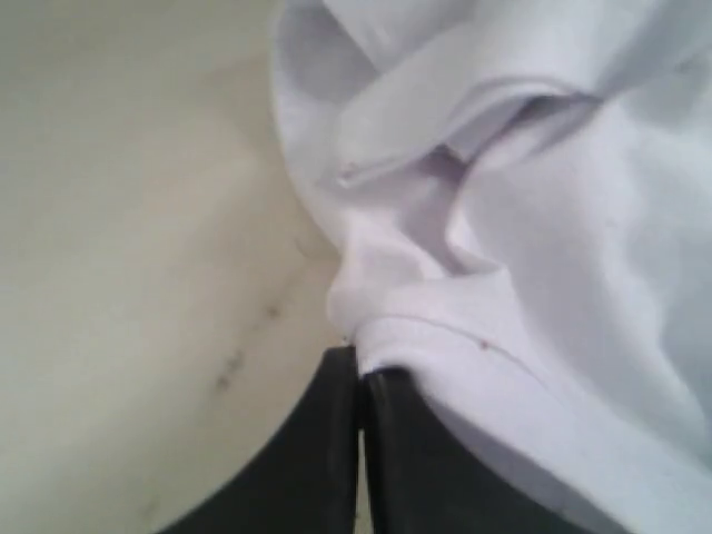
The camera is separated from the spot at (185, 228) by 19.1 cm.
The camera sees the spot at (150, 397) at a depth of 18.0 cm.
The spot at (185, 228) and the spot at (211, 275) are 2.0 cm apart.
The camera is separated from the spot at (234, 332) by 17.8 cm.
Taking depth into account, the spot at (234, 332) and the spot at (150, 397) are 3.5 cm apart.
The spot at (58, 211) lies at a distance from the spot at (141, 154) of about 3.8 cm.
